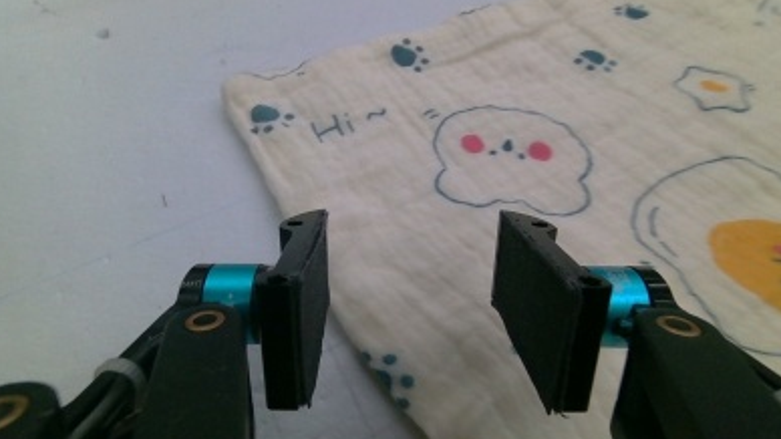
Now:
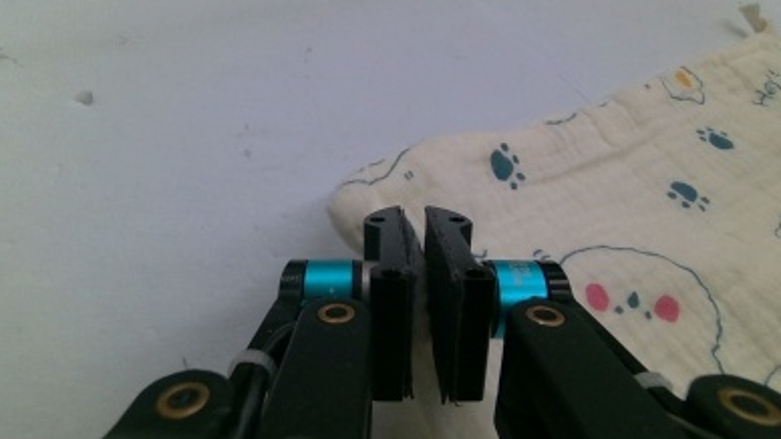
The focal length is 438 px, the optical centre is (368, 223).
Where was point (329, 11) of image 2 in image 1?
out of view
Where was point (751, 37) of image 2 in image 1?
out of view
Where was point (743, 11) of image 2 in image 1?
out of view
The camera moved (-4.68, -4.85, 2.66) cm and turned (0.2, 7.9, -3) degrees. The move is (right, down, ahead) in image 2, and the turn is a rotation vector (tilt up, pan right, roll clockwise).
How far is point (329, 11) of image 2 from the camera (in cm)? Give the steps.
Match in image 1: out of view, so can't triangulate
Depth ≈ 20.2 cm
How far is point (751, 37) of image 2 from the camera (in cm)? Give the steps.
Match in image 1: out of view, so can't triangulate
Depth ≈ 27.2 cm
